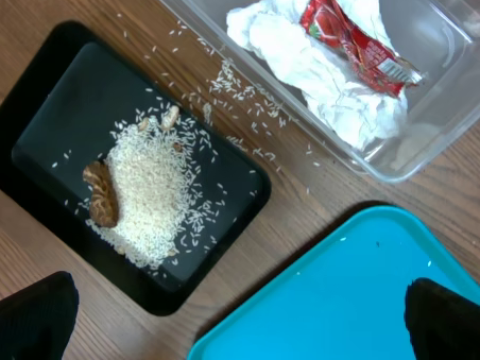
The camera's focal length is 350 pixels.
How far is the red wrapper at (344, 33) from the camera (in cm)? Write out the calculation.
Actual size ~ 11.8 cm
Opposite edges: (310, 0), (402, 90)
Apparent size = sqrt((402 - 310)**2 + (90 - 0)**2) = 129 px
Depth = focal length * actual size / apparent size = 350 * 11.8 / 129 = 32.0 cm
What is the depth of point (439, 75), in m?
0.34
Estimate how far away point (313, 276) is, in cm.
36.4
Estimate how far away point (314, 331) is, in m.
0.37
